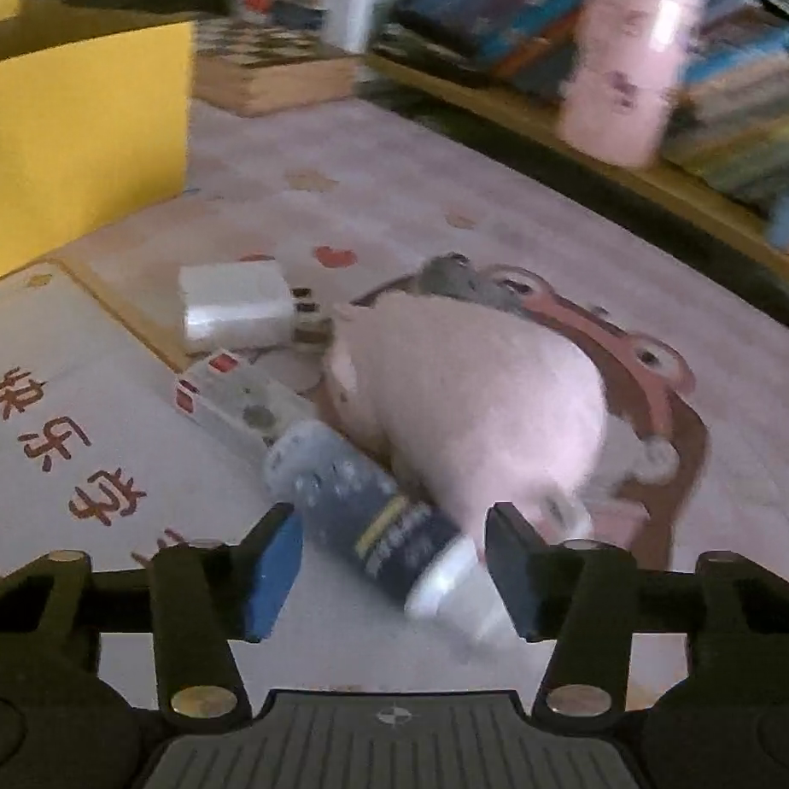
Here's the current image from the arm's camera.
From the pink plush pig at pixel x=482, y=403 to the pink cup at pixel x=638, y=22: what is the 3D move in camera-relative left/right, up/down and forward/back? In mm, please. Use signs: + is right and up and forward. Answer in JSON.

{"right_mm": 162, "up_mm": 278, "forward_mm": 209}

From this view, does the pink plush pig appear narrower than 100 millimeters? Answer in JSON.

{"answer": true}

